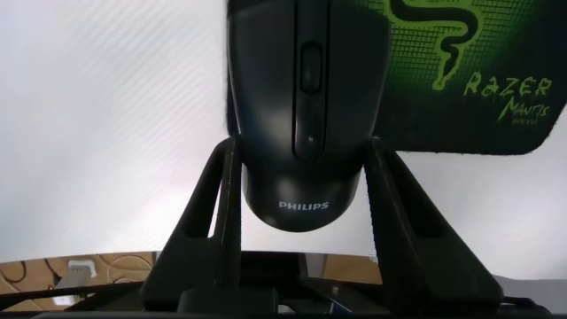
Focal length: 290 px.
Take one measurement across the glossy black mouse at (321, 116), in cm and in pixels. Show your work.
Real span: about 5.3 cm
Opposite edges: (236, 116), (376, 116)
Span in pixels = 376 - 236 = 140 px
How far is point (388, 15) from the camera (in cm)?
19.1
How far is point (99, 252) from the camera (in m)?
0.266
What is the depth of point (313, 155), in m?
0.105
